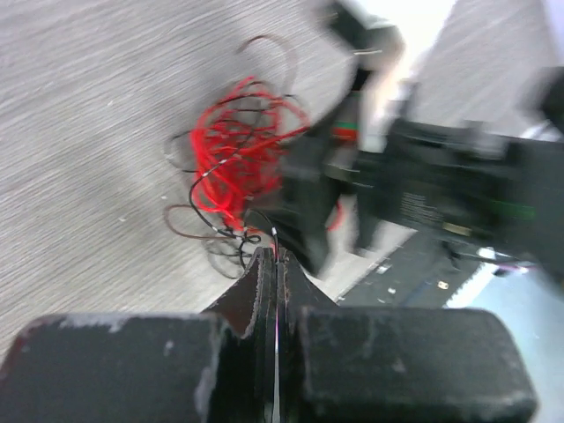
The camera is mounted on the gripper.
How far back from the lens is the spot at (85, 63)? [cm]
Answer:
24.2 cm
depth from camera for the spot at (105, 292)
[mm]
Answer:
253 mm
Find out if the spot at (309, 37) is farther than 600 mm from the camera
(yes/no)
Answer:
No
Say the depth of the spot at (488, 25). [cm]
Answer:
43.7 cm
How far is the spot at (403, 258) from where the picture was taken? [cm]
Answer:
38.4 cm
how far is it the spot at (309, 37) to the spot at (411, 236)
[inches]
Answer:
9.2 in
